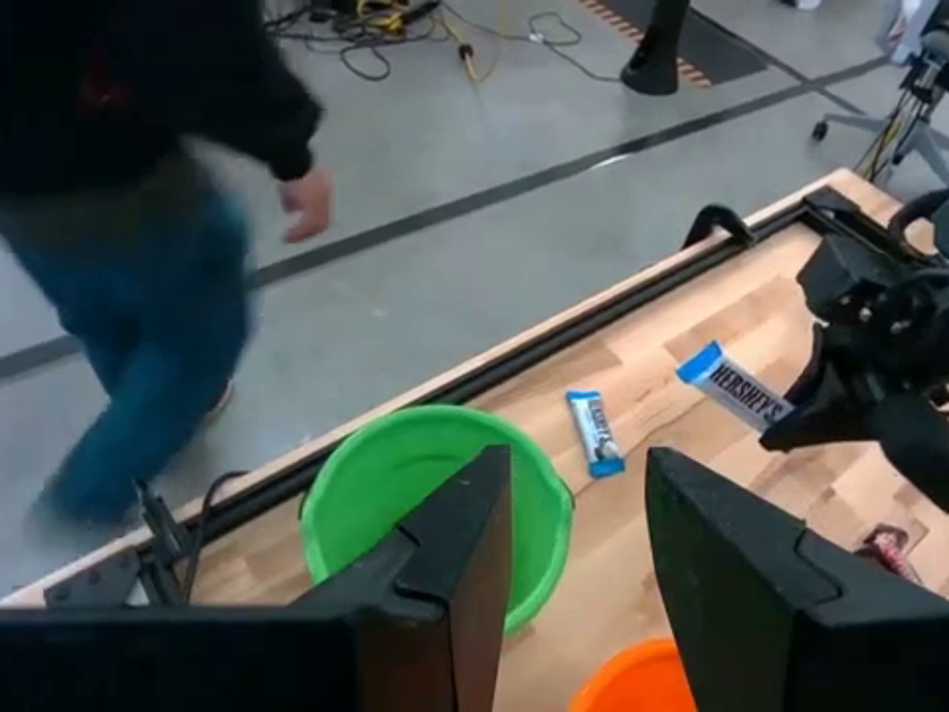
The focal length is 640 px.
- from the fingertips, is the green bucket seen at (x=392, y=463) under 30 inches away
Reply YES or NO.
- YES.
